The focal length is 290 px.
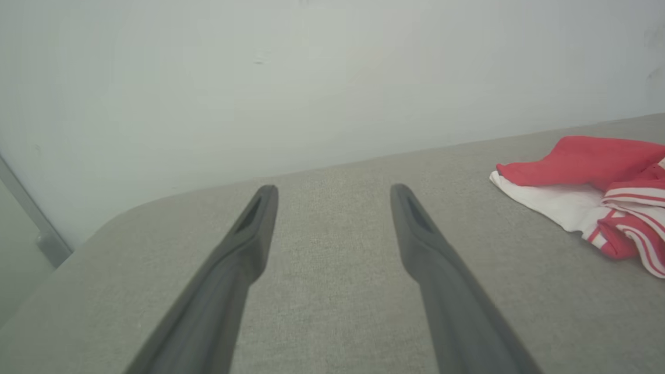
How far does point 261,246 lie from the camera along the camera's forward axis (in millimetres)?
87

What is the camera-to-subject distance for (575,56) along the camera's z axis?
544 millimetres

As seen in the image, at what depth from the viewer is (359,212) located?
334 mm

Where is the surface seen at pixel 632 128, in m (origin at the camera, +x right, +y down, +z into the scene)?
(0.476, -0.092, 0.410)

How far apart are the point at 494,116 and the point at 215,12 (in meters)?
0.59

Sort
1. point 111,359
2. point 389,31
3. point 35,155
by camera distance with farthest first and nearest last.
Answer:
point 35,155, point 389,31, point 111,359

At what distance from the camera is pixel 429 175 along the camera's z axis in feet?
1.26

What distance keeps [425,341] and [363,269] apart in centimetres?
7.9

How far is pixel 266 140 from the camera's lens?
2.006 feet

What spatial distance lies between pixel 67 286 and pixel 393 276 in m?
0.37

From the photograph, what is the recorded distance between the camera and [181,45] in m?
0.51

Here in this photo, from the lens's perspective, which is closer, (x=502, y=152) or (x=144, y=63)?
(x=502, y=152)

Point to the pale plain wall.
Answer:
(322, 60)

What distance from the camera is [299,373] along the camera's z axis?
0.662 ft

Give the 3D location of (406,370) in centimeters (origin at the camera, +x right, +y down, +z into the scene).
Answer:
(4.9, 12.2, 19.0)

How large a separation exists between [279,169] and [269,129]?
9.5cm

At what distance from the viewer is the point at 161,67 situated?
53.2 centimetres

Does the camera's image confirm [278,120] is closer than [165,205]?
No
